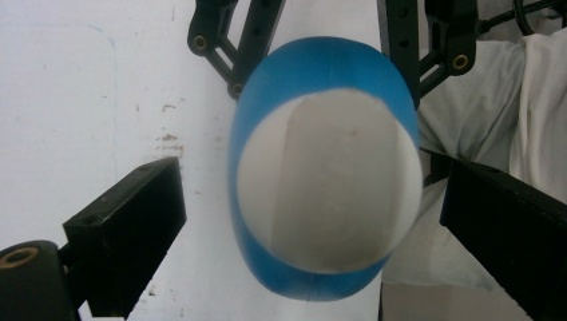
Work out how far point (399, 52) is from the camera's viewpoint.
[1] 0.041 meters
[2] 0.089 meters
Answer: 2
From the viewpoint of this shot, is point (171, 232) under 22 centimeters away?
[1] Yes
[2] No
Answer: 1
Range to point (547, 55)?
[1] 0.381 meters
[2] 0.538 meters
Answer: 1
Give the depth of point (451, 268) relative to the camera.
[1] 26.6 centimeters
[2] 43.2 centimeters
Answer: 2
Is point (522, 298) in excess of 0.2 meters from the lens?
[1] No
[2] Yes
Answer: 1
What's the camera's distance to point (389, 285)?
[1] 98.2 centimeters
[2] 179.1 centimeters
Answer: 1
